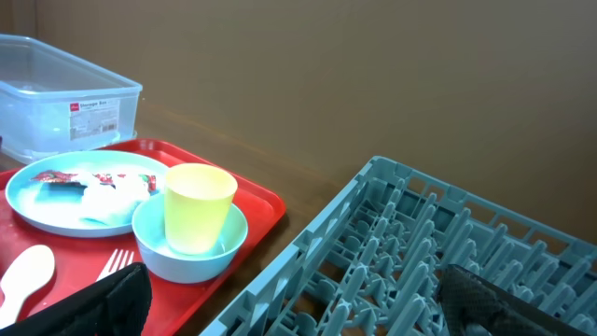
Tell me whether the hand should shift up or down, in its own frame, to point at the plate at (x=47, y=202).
Down.
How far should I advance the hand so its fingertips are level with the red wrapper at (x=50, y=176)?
Approximately 26.5 centimetres.
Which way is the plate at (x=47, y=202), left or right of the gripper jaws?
Left.
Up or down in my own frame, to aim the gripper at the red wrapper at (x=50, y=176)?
Down.
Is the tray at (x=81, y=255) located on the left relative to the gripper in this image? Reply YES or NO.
YES.
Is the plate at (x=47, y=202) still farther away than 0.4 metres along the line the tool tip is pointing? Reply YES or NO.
NO.
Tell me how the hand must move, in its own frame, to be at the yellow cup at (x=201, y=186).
Left 10.6 centimetres, down 8.9 centimetres, forward 22.7 centimetres.
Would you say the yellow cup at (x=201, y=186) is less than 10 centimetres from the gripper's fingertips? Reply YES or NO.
NO.
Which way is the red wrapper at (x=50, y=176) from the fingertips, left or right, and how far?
Left 31.1 centimetres.
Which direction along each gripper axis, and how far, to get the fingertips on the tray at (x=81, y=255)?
Left 21.5 centimetres, down 13.4 centimetres, forward 16.3 centimetres.
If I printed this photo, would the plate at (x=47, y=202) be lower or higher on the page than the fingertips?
Higher.
